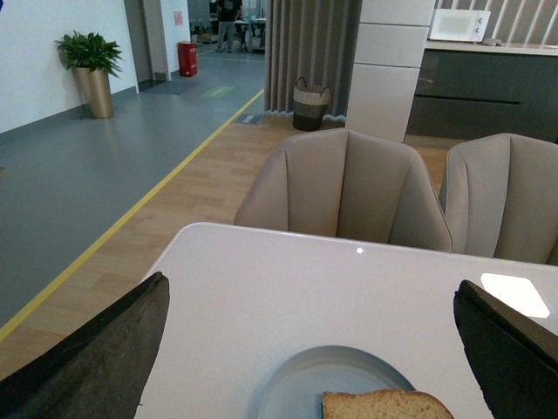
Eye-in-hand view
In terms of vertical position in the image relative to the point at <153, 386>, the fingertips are further up.
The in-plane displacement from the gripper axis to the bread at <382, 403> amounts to 3.9 inches right and 11.1 inches down.
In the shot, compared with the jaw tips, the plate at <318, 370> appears lower.
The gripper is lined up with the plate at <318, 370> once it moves 1.7 inches right and 13.2 inches down.
